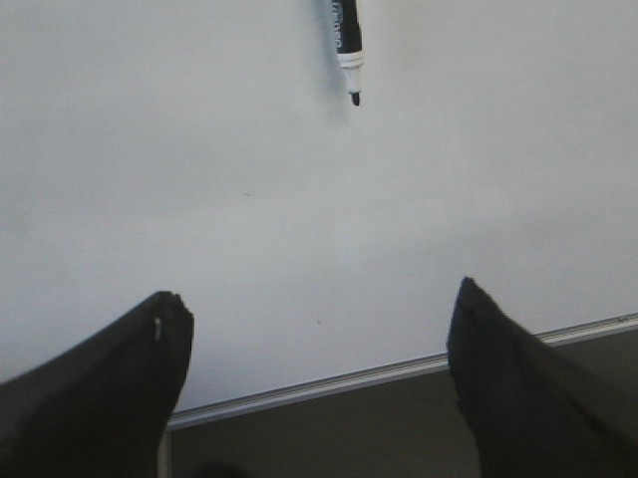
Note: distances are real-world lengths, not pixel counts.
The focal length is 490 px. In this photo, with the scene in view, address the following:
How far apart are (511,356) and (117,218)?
276 millimetres

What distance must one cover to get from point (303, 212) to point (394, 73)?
0.346ft

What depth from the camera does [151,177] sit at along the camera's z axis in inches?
11.83

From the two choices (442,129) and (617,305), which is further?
(617,305)

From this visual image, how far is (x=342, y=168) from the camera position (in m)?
0.32

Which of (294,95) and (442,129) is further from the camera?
(442,129)

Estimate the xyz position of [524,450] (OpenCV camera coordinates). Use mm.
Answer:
(34, 39, 83)

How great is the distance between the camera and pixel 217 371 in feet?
1.27

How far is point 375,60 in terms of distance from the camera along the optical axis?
285 mm

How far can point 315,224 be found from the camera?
33.2cm

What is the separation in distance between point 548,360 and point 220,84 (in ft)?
0.79

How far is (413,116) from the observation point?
303mm

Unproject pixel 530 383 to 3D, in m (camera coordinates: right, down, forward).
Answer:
(0.035, 0.027, 0.081)

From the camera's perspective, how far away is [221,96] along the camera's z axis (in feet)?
0.93

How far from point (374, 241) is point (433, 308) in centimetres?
8.3

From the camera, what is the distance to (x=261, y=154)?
30.3cm

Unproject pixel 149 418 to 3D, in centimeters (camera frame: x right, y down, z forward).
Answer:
(-3.3, 3.9, 9.4)

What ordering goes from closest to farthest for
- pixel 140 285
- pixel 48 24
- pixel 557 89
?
pixel 48 24 < pixel 557 89 < pixel 140 285

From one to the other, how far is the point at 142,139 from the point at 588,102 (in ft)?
0.91

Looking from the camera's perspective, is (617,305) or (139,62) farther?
(617,305)

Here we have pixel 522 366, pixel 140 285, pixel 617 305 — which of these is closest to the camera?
pixel 522 366

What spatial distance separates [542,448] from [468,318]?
0.03m

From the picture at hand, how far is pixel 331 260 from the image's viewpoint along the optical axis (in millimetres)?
348
